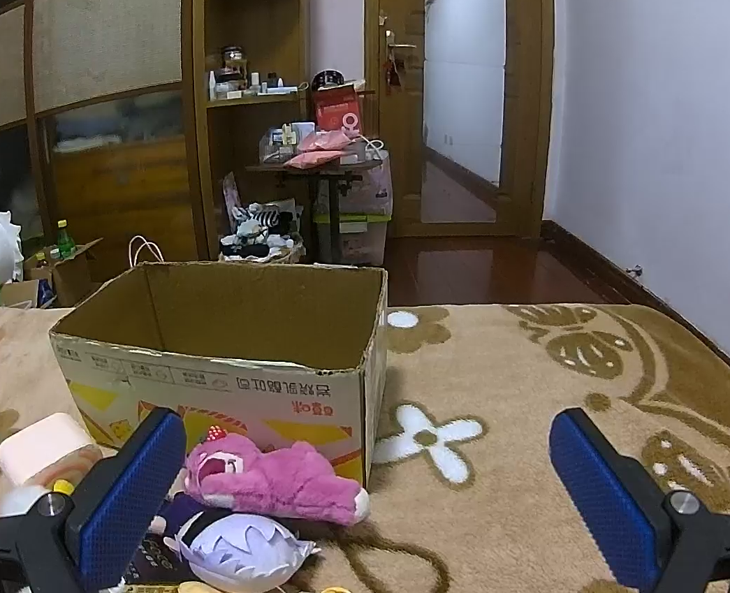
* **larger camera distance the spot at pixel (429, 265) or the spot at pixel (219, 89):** the spot at pixel (429, 265)
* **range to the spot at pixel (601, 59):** 1.41 m
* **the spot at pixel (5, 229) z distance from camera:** 0.87 m
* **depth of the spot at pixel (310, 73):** 1.69 m
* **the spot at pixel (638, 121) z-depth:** 1.27 m
